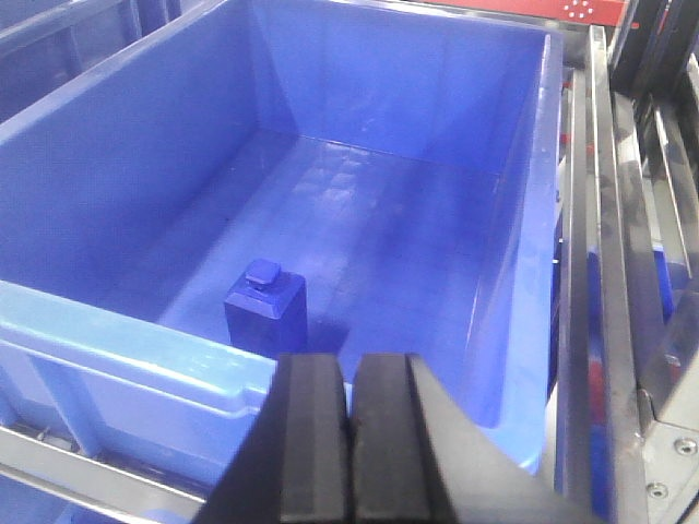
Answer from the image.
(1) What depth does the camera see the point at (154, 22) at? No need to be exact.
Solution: The camera is 64cm from the point at (154, 22).
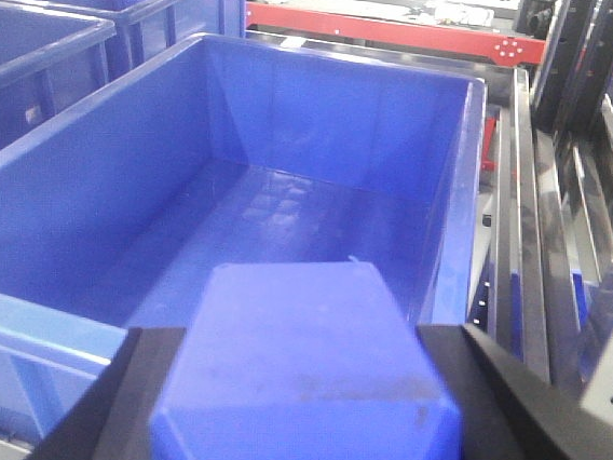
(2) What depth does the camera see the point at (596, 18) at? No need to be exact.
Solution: The camera is 80cm from the point at (596, 18).
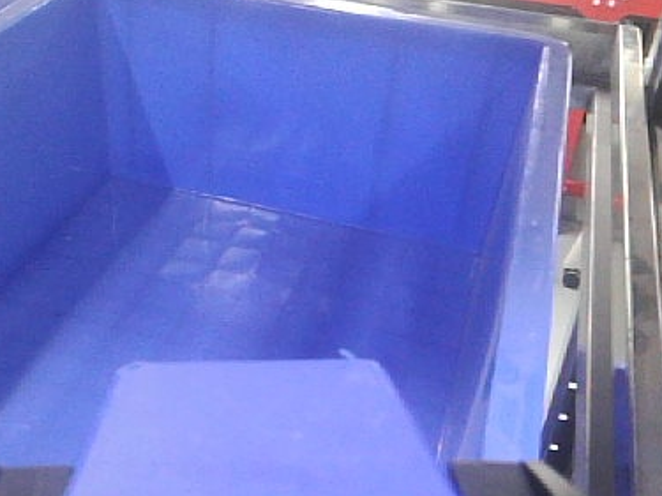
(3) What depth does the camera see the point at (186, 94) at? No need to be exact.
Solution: The camera is 66cm from the point at (186, 94).
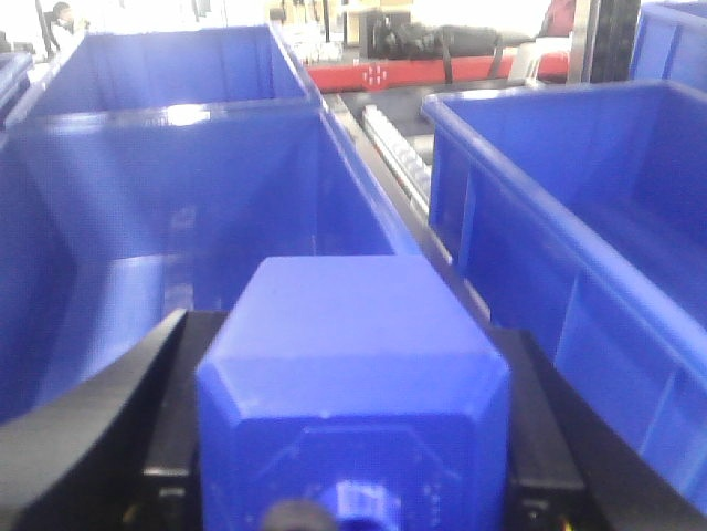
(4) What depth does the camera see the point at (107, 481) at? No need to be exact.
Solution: The camera is 7cm from the point at (107, 481).
